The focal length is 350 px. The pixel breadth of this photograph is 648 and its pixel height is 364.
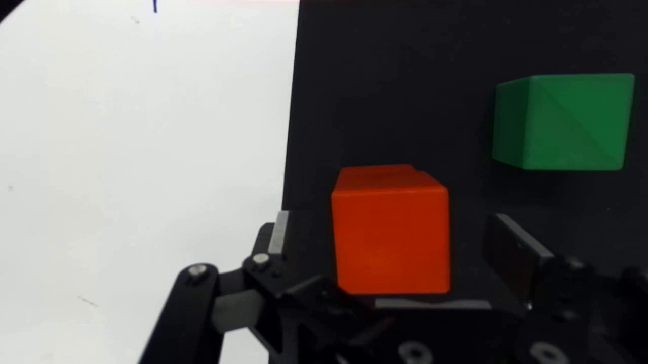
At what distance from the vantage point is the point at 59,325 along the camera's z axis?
309 mm

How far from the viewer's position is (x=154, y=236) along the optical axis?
0.923 ft

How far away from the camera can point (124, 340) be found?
0.304 metres

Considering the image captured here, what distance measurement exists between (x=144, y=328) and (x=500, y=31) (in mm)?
357

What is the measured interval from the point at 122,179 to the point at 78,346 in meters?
0.164

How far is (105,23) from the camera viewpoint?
25.5 centimetres

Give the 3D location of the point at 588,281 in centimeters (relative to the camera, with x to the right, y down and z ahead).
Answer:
(7.8, 2.9, 10.1)

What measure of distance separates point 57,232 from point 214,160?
15.5cm

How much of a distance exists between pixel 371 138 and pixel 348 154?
2.0 centimetres

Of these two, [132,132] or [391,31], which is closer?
[391,31]

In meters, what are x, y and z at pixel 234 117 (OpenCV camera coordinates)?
(-0.062, -0.047, 0.255)

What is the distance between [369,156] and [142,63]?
0.593 feet

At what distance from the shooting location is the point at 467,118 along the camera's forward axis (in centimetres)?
23.5

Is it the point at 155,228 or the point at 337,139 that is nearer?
the point at 337,139

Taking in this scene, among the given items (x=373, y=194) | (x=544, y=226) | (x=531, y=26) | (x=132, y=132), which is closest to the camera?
(x=373, y=194)

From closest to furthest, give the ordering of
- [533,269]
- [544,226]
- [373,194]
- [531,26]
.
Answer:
1. [533,269]
2. [373,194]
3. [531,26]
4. [544,226]

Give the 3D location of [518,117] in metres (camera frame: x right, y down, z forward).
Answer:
(0.112, -0.036, 0.195)

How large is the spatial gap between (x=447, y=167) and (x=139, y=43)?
0.787 feet

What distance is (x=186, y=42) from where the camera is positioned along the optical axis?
0.250 metres

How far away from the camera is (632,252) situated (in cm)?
23.7

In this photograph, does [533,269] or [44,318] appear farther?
[44,318]

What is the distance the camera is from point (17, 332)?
0.316 meters

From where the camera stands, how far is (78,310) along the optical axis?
0.996ft
